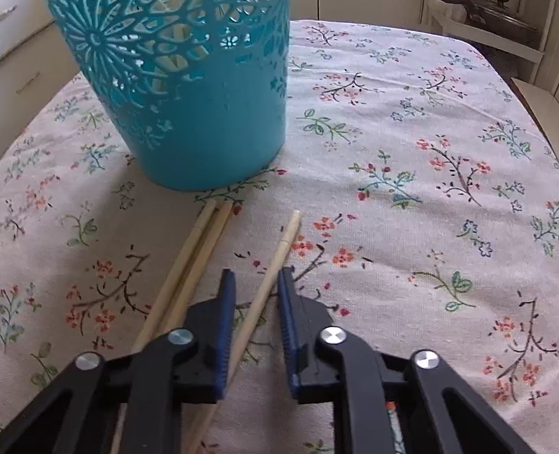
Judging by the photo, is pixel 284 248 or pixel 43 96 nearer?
pixel 284 248

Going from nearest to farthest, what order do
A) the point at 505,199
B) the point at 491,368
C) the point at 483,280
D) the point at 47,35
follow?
the point at 491,368 < the point at 483,280 < the point at 505,199 < the point at 47,35

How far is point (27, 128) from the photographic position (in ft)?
0.722

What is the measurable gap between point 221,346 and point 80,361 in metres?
0.040

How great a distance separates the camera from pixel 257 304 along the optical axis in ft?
0.412

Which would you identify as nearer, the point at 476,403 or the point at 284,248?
the point at 476,403

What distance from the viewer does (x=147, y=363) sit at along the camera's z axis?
0.219 ft

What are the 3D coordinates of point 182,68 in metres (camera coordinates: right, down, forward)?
(-0.036, -0.060, 0.099)

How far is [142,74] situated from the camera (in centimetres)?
9.6

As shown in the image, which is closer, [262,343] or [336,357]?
[336,357]

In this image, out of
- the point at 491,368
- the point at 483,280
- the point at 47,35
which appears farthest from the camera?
the point at 47,35

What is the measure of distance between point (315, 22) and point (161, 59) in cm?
28.8

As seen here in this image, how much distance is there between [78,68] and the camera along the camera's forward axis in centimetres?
105.7

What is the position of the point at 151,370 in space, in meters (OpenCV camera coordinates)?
(-0.031, 0.036, 0.065)

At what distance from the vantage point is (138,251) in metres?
0.142

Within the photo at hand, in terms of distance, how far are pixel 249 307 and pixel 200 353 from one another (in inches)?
1.90

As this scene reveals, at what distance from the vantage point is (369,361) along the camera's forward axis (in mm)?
71

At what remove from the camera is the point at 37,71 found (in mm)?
827

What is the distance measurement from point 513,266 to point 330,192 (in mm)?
110

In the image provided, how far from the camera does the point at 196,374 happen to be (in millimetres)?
70

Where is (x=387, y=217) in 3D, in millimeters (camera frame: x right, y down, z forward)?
(55, -4, 147)

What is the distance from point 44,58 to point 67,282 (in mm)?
1340
